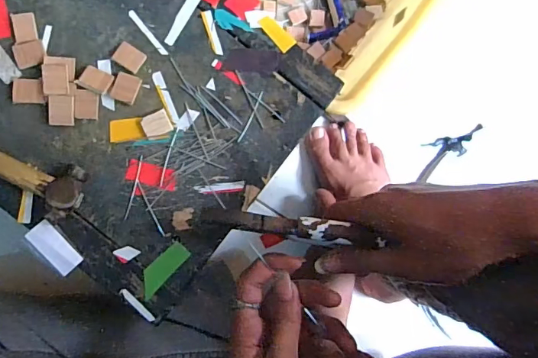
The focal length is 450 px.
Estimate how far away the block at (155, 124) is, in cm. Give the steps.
Endpoints: (142, 131), (170, 119)
Real size ≈ 2.5 cm
Size in the image = sqrt((170 - 142)^2 + (131 - 119)^2) = 30 px
Depth = focal length * real size / size in the image = 450 * 2.5 / 30 = 37.5 cm
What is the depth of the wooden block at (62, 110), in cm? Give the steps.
Endpoints: (61, 95), (61, 126)
Real size ≈ 2.6 cm
Size in the image = 126 - 95 = 31 px
Depth = focal length * real size / size in the image = 450 * 2.6 / 31 = 37.7 cm
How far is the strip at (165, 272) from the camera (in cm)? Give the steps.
Endpoints: (189, 250), (144, 299)
Real size ≈ 5.5 cm
Size in the image = sqrt((189 - 144)^2 + (299 - 250)^2) = 67 px
Depth = focal length * real size / size in the image = 450 * 5.5 / 67 = 36.9 cm
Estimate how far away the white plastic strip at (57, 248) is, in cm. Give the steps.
Endpoints: (33, 227), (73, 270)
Real size ≈ 4.8 cm
Size in the image = sqrt((73 - 33)^2 + (270 - 227)^2) = 59 px
Depth = focal length * real size / size in the image = 450 * 4.8 / 59 = 36.6 cm
